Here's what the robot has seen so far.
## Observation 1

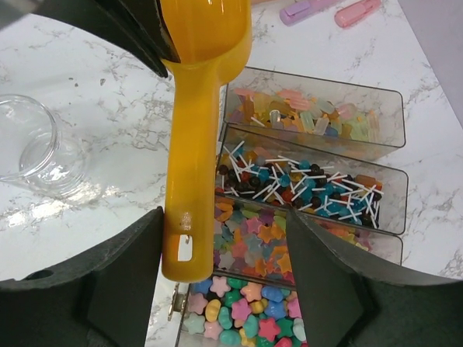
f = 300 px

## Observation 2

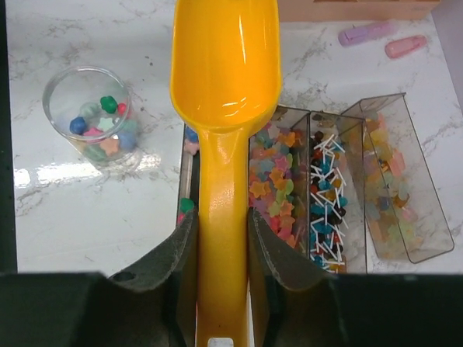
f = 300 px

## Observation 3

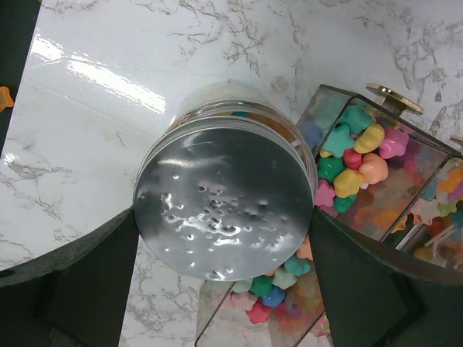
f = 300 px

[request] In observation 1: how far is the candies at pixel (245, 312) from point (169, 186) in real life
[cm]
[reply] 24.1 cm
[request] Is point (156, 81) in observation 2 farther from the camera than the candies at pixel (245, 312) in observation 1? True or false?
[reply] true
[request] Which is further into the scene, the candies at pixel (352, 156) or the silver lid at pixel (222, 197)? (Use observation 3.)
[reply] the candies
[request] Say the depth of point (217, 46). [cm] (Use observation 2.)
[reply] 16.8 cm
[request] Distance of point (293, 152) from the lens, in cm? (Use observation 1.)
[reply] 39.2 cm
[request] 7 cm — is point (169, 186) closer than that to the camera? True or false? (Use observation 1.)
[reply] false
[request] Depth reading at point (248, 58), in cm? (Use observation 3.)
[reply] 22.0 cm
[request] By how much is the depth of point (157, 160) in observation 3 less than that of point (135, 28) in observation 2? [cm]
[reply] 31.6 cm
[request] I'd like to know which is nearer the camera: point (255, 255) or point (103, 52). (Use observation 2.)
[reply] point (255, 255)
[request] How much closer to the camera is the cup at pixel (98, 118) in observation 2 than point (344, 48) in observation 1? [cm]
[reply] 8.1 cm
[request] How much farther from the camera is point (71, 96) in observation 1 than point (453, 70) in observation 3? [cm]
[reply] 16.5 cm
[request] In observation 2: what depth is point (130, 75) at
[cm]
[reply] 42.5 cm
